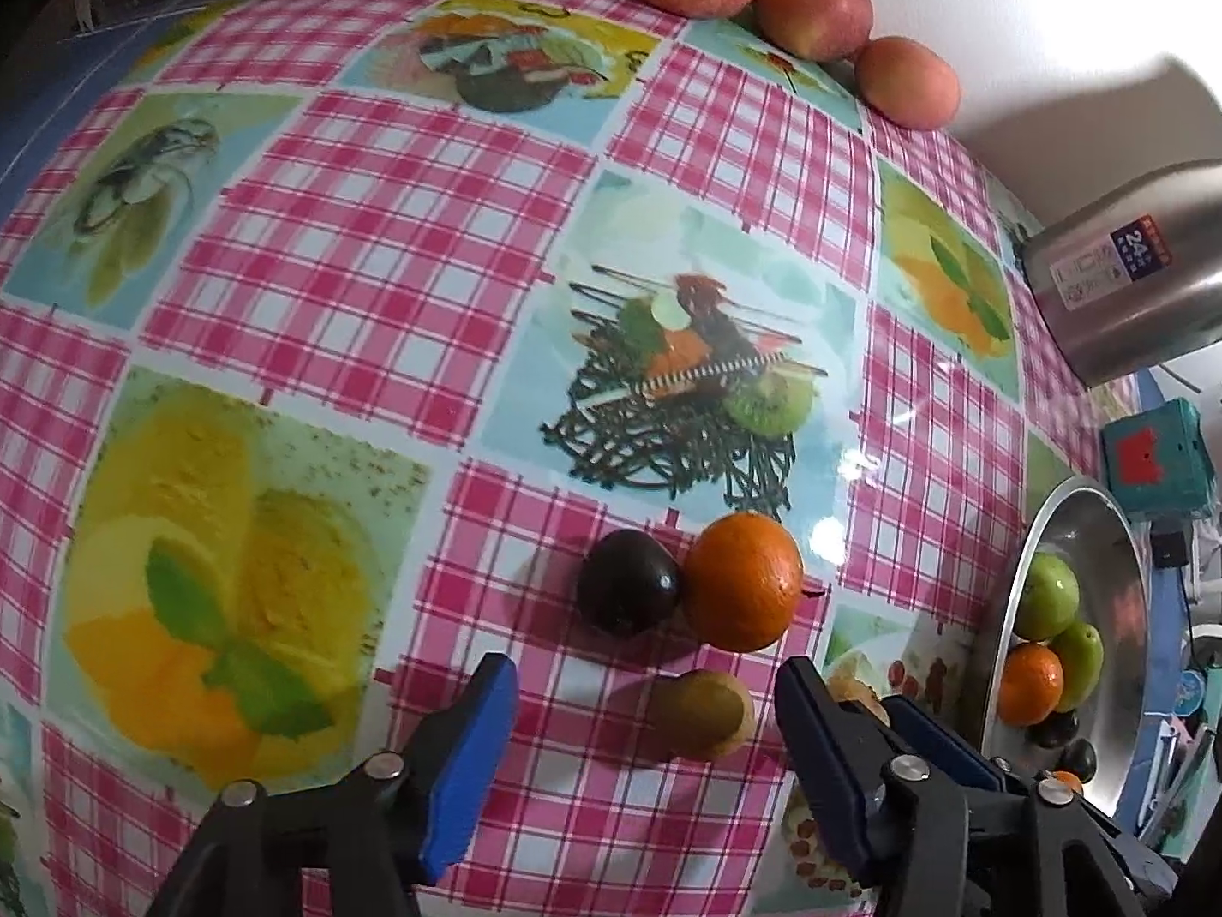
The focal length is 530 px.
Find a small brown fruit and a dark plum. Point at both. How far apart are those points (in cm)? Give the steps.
Small brown fruit: at (702, 712), depth ≈ 12.6 cm
Dark plum: at (627, 580), depth ≈ 12.4 cm
Offset across the image ≈ 3.9 cm
Depth offset = 12.6 - 12.4 = 0.2 cm
Straight-line distance = √(offset across the image² + depth offset²) = √(3.9² + 0.2²) = 3.9 cm
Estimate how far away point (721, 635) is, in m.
0.126
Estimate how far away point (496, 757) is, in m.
0.092
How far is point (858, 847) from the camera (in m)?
0.063
